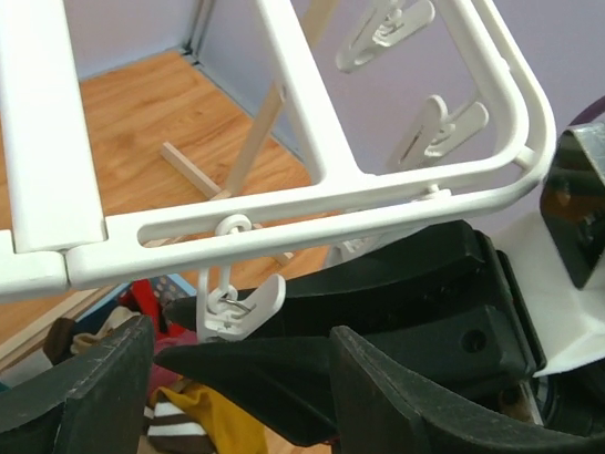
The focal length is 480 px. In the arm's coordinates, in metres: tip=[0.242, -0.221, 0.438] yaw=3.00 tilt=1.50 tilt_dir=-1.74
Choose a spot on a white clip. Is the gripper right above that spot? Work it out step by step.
White clip: at (232, 318)
Spot straight below the gripper: (209, 375)
Offset right in the picture ≈ 0.005 m
Offset up in the picture ≈ 0.020 m
Picture right, in the arm's axes = (cos(yaw), sin(yaw)) = (cos(3.00), sin(3.00)) = (-0.990, 0.141)
Picture up, in the arm's axes = (-sin(yaw), cos(yaw)) = (-0.141, -0.990)
Move = offset right * picture right + offset up * picture up = 0.005 * (-0.990, 0.141) + 0.020 * (-0.141, -0.990) = (-0.008, -0.019) m
New position = tip + move = (0.242, -0.221) + (-0.008, -0.019) = (0.234, -0.240) m
Distance to move = sqrt((-0.008)^2 + (-0.019)^2) = 0.021 m
Lined up (within 0.02 m)? 0.021 >= 0.02, so no
